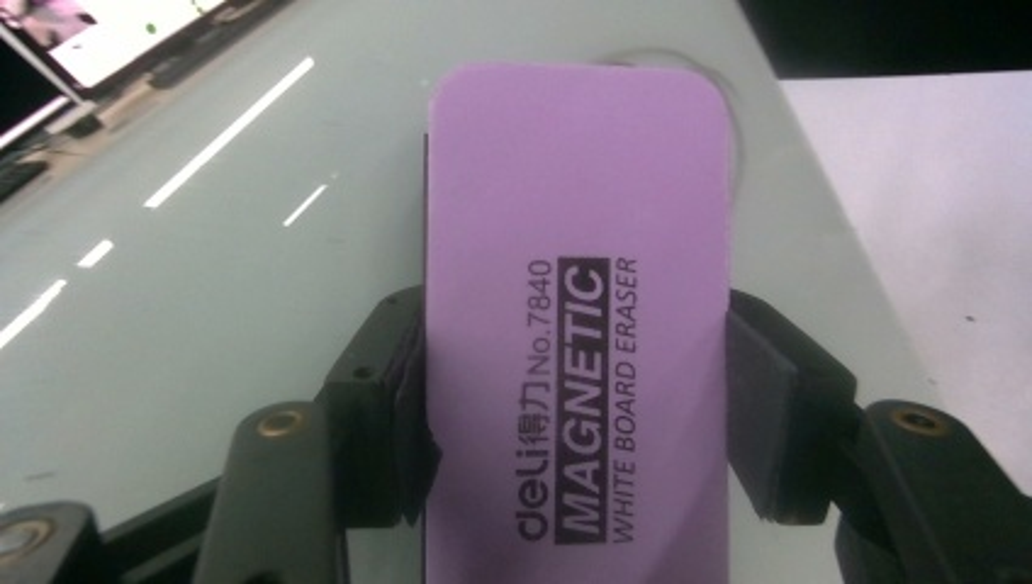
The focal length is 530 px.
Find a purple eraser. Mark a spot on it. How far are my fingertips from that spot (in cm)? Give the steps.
Where the fingertips would meet: pixel (561, 327), depth ~ 11.4 cm
Purple eraser: pixel (578, 198), depth ~ 8.5 cm
Ahead = object depth - fingertip depth = 8.5 - 11.4 = -2.9 cm
Right of the fingertips ~ 0.0 cm
Down from the fingertips ~ -2.3 cm
Total distance = sqrt(ahead**2 + right**2 + down**2) = sqrt((-2.9)**2 + 0.0**2 + (-2.3)**2) = 3.7 cm
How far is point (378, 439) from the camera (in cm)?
6.8
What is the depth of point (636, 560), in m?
0.085
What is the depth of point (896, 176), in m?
0.368
